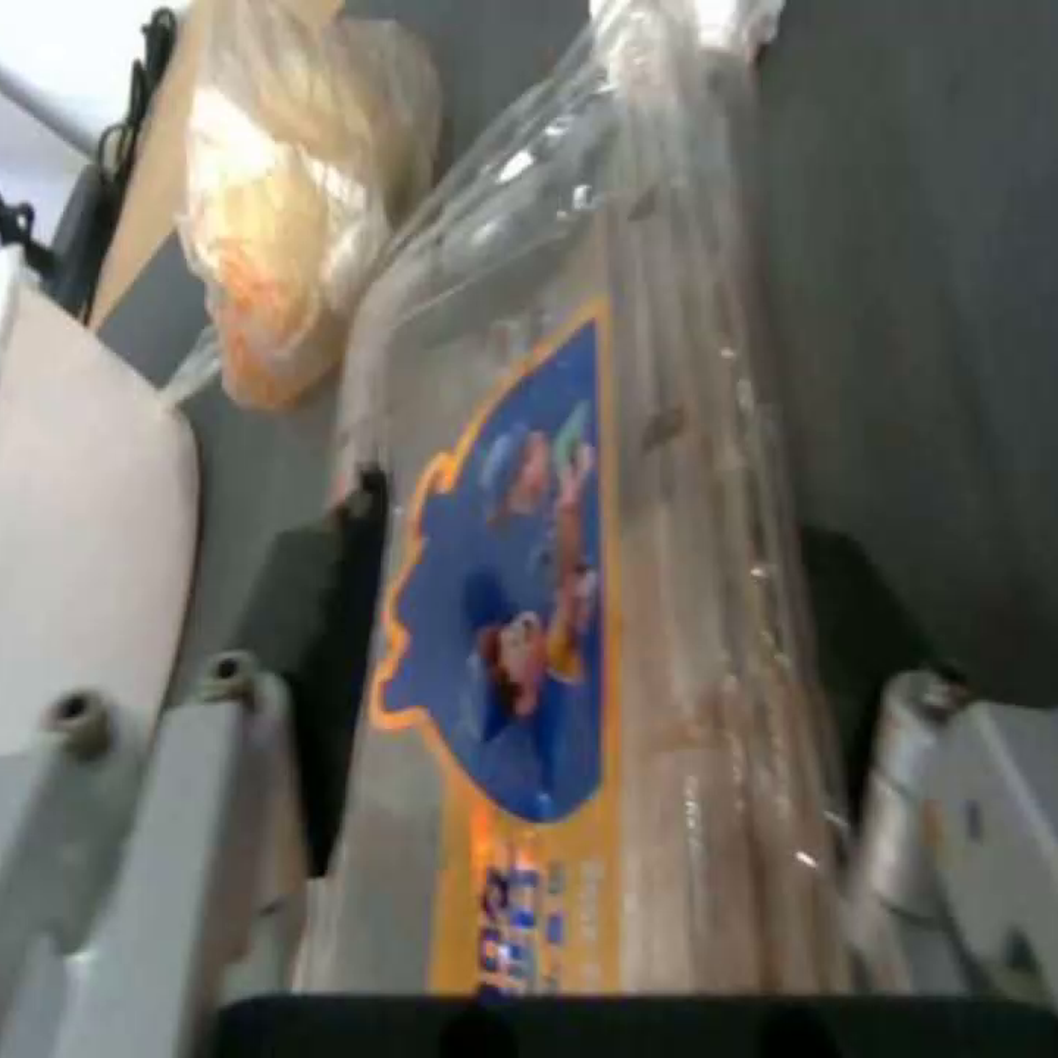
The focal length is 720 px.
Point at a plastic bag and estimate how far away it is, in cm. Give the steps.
Location: (312, 122)
Edge pixels: (187, 188), (394, 221)
Size in pixels = √((394 − 187)² + (221 − 188)²) = 210 px
Real size ≈ 6.9 cm
Depth = focal length × real size ÷ size in pixels = 720 × 6.9 ÷ 210 = 23.7 cm
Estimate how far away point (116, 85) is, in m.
0.804
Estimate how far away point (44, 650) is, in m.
0.249
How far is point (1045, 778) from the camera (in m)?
0.072
